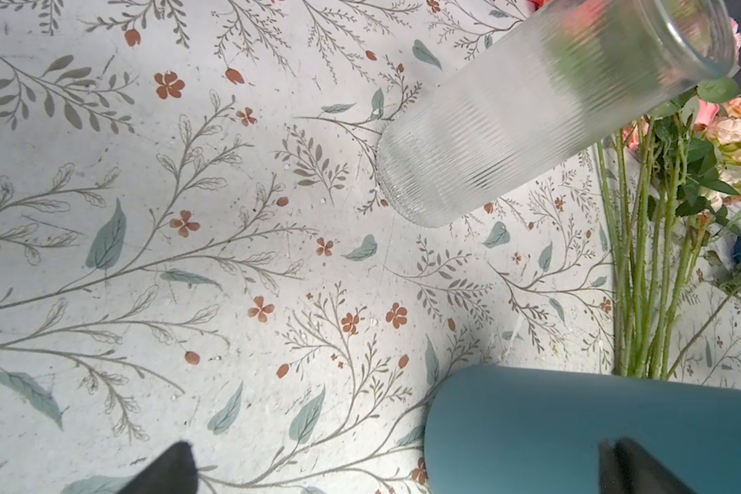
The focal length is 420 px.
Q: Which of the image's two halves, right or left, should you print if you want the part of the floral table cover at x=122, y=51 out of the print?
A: right
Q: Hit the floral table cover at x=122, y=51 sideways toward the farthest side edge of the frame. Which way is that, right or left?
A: right
